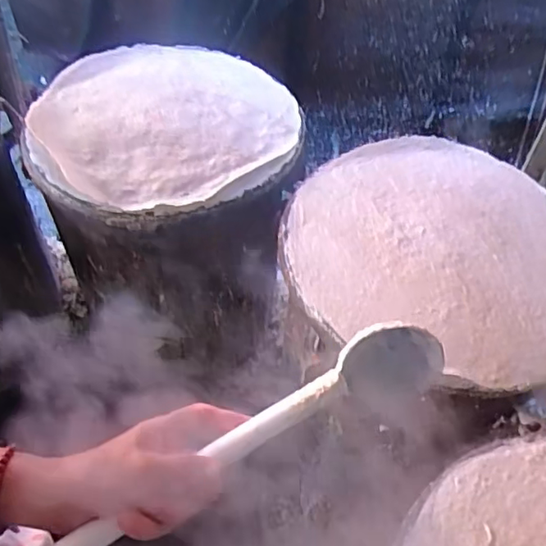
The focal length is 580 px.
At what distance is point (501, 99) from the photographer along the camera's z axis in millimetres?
1498

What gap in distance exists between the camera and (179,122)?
2.631 ft

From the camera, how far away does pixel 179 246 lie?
0.72 metres

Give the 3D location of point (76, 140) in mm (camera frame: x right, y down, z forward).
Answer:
(-263, -177, 770)

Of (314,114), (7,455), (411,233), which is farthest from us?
(314,114)

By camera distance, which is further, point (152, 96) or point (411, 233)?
point (152, 96)

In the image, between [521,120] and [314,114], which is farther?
[314,114]

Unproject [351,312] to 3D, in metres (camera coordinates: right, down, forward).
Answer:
(0.086, 0.044, 0.633)

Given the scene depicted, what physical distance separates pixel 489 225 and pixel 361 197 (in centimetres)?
16.2

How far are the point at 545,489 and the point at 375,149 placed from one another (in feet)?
1.55

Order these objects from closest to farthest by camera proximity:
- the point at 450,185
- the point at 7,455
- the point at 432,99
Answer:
the point at 7,455 → the point at 450,185 → the point at 432,99

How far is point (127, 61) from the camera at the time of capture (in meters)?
0.90

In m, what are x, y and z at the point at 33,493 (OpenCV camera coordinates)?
(-0.161, 0.148, 0.386)

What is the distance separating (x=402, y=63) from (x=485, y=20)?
0.803 feet

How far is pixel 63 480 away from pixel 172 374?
443mm

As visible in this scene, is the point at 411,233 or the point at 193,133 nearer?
the point at 411,233

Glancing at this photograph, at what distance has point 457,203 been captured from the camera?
73.0 centimetres

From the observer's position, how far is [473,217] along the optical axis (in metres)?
0.71

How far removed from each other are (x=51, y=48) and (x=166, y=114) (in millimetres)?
1508

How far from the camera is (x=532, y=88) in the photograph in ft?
4.79

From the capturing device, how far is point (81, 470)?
39.2 cm

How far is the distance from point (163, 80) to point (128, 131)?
5.81 inches

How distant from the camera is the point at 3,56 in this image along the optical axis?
4.744 feet
